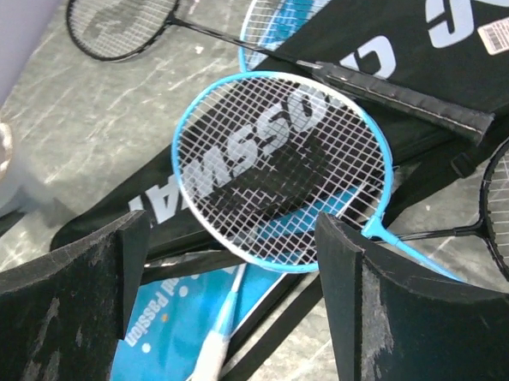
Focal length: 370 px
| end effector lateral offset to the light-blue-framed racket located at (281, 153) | 42 mm to the right |
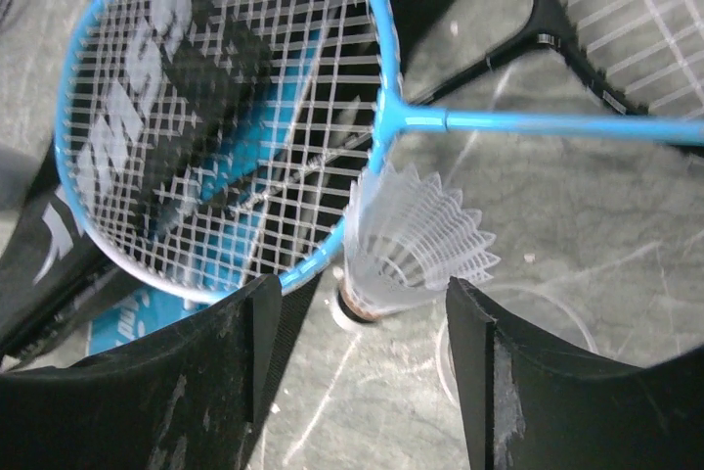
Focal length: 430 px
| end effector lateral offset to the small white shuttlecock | 22 mm to the right |
